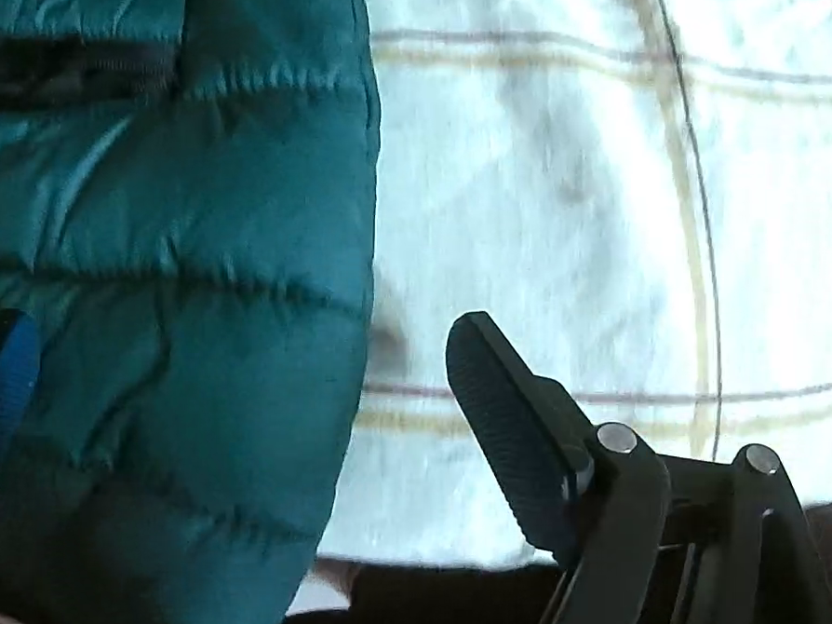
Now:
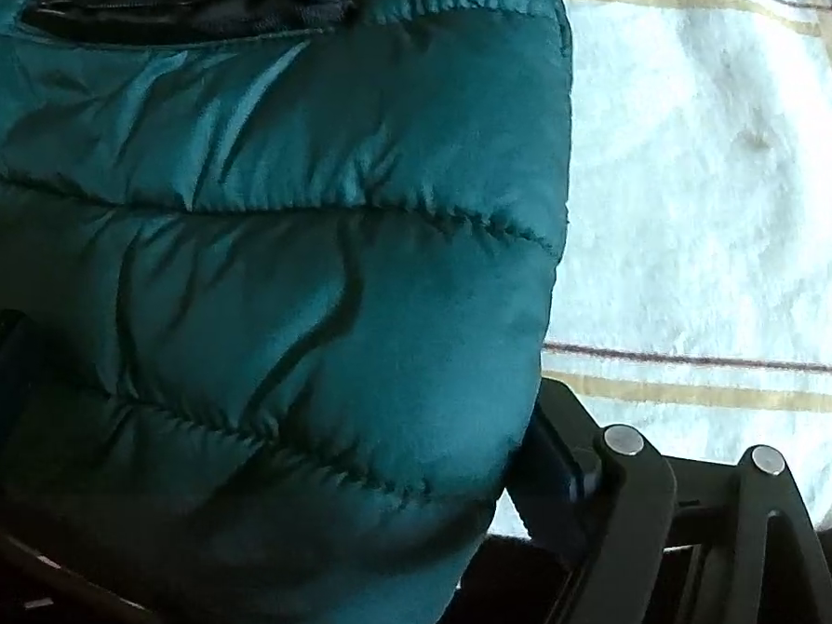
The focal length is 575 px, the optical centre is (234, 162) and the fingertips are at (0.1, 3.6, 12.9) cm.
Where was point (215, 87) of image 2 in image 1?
[52, 157]
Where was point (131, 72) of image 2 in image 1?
out of view
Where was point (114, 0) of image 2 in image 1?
out of view
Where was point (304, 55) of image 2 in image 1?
[129, 130]
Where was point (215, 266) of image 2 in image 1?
[55, 324]
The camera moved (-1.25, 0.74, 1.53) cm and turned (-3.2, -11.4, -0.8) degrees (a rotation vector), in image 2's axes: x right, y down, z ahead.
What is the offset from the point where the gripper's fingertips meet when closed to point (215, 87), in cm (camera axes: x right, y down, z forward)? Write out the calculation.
Match in image 1: (52, 157)
Lens distortion: too large to triangulate
Depth ≈ 12.5 cm
Right of the camera = (x − centre x) × depth ÷ focal length = (215 − 234) × 12.5 ÷ 575 = -0.4 cm
Down from the camera = (y − centre y) × depth ÷ focal length = (87 − 162) × 12.5 ÷ 575 = -1.6 cm
Offset = (right, down, depth) − fingertips = (-0.4, -1.6, 12.5) − (0.1, 3.6, 12.9) = (-0.5, -5.2, -0.4) cm
Would closing now pinch that exact spot? no
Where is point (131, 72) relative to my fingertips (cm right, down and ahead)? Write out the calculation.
Match in image 1: out of view, so can't triangulate
Depth ≈ 14.0 cm
Right of the camera = (x − centre x) × depth ÷ focal length = (131 − 234) × 14.0 ÷ 575 = -2.5 cm
Down from the camera = (y − centre y) × depth ÷ focal length = (72 − 162) × 14.0 ÷ 575 = -2.2 cm
Offset = (right, down, depth) − fingertips = (-2.5, -2.2, 14.0) − (0.1, 3.6, 12.9) = (-2.6, -5.8, 1.1) cm
Would closing now pinch that exact spot? no
